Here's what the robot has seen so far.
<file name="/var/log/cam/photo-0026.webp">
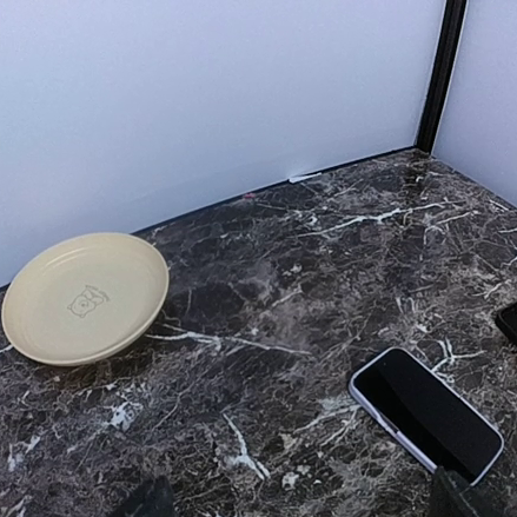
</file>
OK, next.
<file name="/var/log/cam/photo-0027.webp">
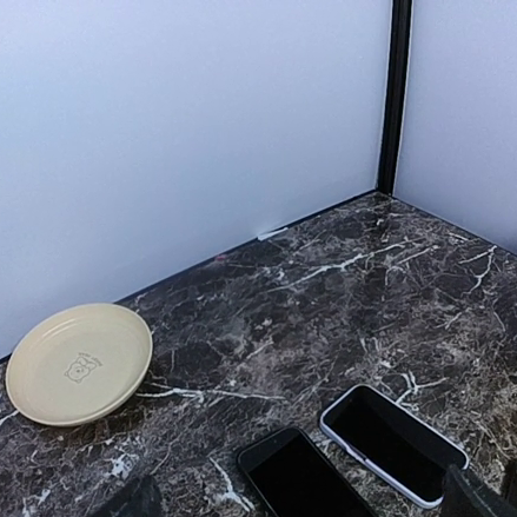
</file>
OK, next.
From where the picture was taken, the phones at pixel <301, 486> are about 341 mm away.
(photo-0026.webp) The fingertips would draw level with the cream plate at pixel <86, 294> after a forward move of 319 mm.
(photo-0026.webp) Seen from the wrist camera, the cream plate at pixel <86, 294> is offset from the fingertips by 242 mm to the left.
